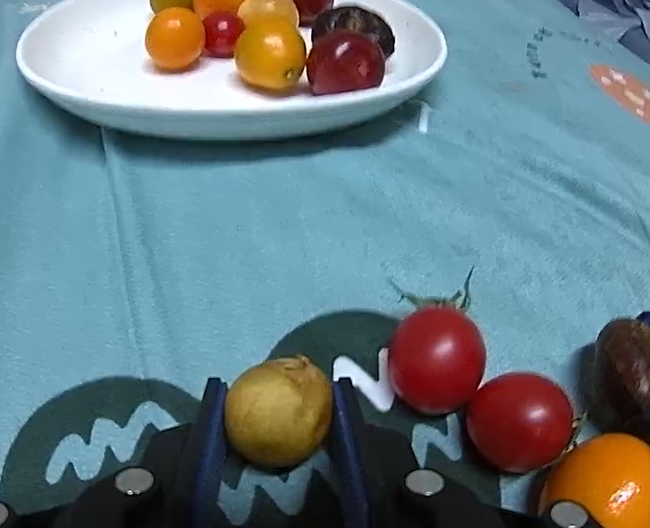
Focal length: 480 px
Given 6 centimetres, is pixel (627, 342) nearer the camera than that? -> no
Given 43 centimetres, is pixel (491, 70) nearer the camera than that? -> yes
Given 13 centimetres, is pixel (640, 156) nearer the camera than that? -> no
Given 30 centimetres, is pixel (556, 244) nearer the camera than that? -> yes
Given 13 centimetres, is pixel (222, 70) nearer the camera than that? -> no
